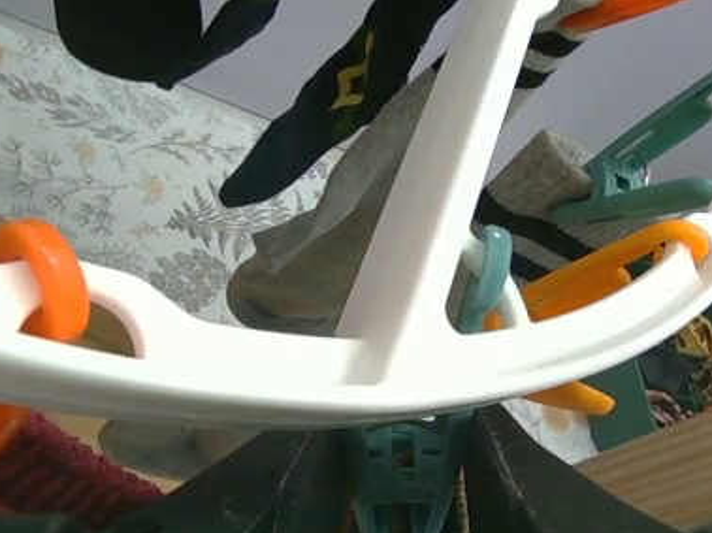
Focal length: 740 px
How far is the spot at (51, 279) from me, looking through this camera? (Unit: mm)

69

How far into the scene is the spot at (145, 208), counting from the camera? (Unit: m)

0.607

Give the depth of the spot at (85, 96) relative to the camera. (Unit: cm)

62.8

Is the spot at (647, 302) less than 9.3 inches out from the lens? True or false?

True

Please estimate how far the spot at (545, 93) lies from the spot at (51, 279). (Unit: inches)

28.4

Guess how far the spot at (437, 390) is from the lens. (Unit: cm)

9.3

